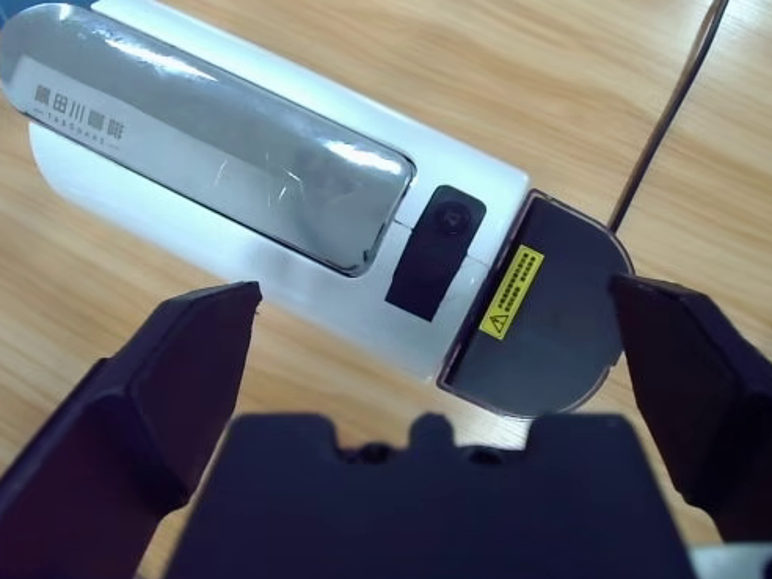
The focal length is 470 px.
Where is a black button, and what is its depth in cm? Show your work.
Pixel: (435, 248)
Edges: (405, 310), (463, 194)
Span in the image = sqrt((463 - 405)^2 + (310 - 194)^2) = 130 px
Real span ≈ 4.8 cm
Depth = focal length * real span / span in the image = 470 * 4.8 / 130 = 17.4 cm
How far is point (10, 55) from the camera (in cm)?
17.2
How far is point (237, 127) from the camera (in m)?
0.17
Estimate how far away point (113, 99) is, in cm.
17.2
